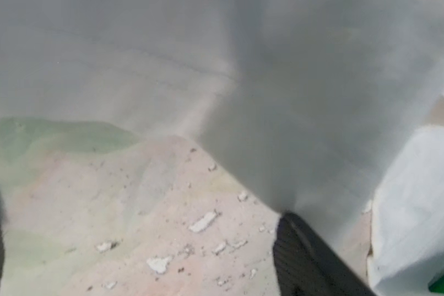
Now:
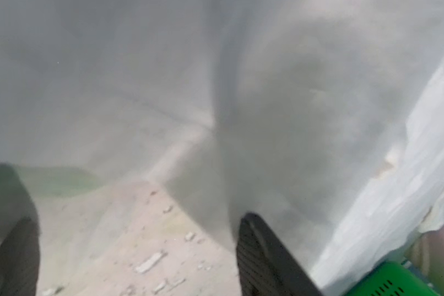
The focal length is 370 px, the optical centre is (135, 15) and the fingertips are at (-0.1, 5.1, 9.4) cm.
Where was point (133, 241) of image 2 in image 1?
[181, 199]
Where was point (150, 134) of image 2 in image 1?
[171, 86]
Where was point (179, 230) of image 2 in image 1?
[230, 189]
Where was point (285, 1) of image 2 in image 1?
out of view
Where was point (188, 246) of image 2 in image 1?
[243, 206]
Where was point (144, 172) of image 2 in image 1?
[173, 125]
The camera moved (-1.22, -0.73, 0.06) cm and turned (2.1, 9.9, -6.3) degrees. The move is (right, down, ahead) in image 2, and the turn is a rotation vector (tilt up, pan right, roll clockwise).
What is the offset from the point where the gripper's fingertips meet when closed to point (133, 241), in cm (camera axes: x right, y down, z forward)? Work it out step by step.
In image 1: (181, 199)
Lens distortion: small
With the camera's turn undone = (181, 199) rotated by (-2.1, -9.9, 6.3) degrees = (96, 216)
Parallax in x = 96 − 133 = -37 px
Pixels from centre = 96 − 135 = -39 px
Depth = (focal length × move right − pixels from centre × move ahead) ÷ parallax = (370 × (-1.22) − (-39) × 0.06) ÷ (-37) = (-451.4 − (-2.34)) ÷ (-37) = -449.06 ÷ (-37) = 12.1 cm
Right of the camera ≈ -0.1 cm
Down from the camera ≈ 6.9 cm
Offset = (right, down, depth) − fingertips = (-0.1, 6.9, 12.1) − (-0.1, 5.1, 9.4) = (0.0, 1.8, 2.7) cm
Between the fingers? no
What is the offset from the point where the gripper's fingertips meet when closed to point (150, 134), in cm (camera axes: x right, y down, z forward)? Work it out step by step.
In image 1: (171, 86)
Lens distortion: small
With the camera's turn undone = (171, 86) rotated by (-2.1, -9.9, 6.3) degrees = (98, 100)
Parallax in x = 98 − 150 = -52 px
Pixels from centre = 98 − 135 = -37 px
Depth = (focal length × move right − pixels from centre × move ahead) ÷ parallax = (370 × (-1.22) − (-37) × 0.06) ÷ (-52) = (-451.4 − (-2.22)) ÷ (-52) = -449.18 ÷ (-52) = 8.6 cm
Right of the camera ≈ 0.3 cm
Down from the camera ≈ 2.6 cm
Offset = (right, down, depth) − fingertips = (0.3, 2.6, 8.6) − (-0.1, 5.1, 9.4) = (0.4, -2.5, -0.8) cm
Between the fingers? no
